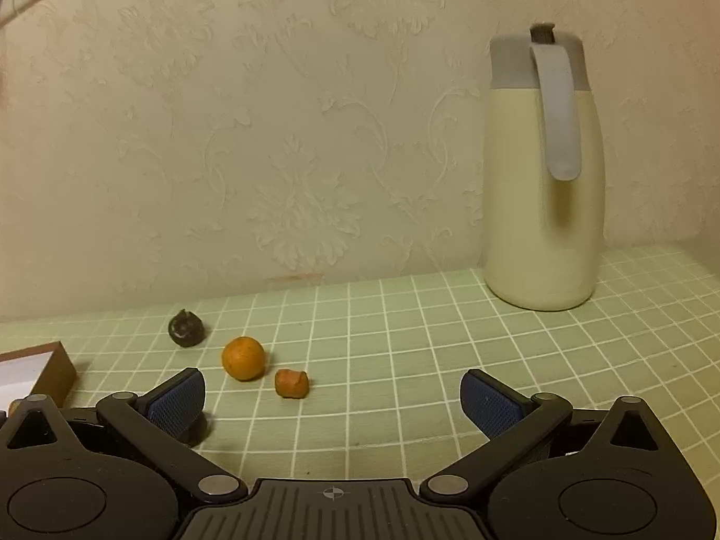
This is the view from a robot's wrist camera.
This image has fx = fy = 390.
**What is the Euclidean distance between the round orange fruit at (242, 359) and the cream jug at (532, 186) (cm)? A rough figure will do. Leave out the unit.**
29

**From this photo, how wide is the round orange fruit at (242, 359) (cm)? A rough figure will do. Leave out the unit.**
4

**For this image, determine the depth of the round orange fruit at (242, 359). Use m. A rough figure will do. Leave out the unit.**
0.32

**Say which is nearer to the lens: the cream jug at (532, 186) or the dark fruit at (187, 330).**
cream jug

